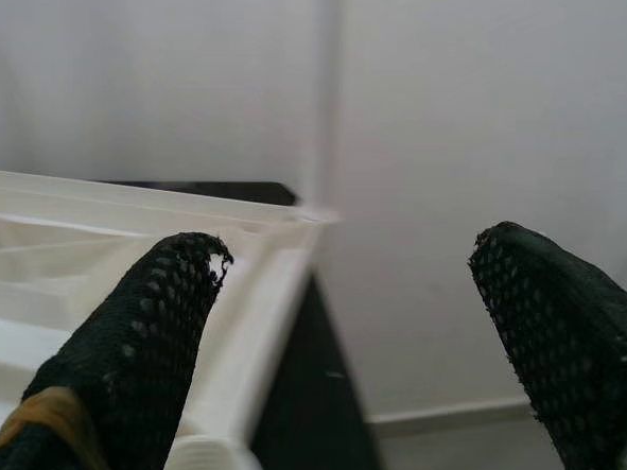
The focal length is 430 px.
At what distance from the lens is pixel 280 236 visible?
0.375 m

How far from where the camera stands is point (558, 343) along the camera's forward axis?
2.77 inches

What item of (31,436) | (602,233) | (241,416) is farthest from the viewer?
(602,233)

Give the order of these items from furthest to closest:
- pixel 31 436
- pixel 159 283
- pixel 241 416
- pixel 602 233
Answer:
pixel 602 233
pixel 241 416
pixel 159 283
pixel 31 436

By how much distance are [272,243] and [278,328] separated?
9.4 cm

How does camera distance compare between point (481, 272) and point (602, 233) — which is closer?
point (481, 272)

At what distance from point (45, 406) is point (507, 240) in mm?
83

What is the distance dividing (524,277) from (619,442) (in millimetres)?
28

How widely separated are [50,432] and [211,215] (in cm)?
33.9

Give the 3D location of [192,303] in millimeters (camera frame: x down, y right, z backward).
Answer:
(13, -23, -82)

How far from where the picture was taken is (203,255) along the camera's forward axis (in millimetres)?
90

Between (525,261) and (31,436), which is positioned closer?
(31,436)

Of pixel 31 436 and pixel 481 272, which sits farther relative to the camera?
pixel 481 272

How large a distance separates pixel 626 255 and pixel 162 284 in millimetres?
1001

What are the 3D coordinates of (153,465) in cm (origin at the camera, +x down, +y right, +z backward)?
(3.7, -2.5, -6.8)

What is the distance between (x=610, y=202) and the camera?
30.72 inches

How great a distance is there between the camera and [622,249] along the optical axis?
0.831 meters

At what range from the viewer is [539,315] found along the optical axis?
0.245ft

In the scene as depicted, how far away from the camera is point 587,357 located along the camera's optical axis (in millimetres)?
64

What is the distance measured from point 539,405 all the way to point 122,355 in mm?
69

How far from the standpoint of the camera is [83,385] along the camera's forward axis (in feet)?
0.184

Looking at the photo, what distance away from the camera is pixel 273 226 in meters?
0.384

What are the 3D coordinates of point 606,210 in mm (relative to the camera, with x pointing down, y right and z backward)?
(-45, 543, -787)
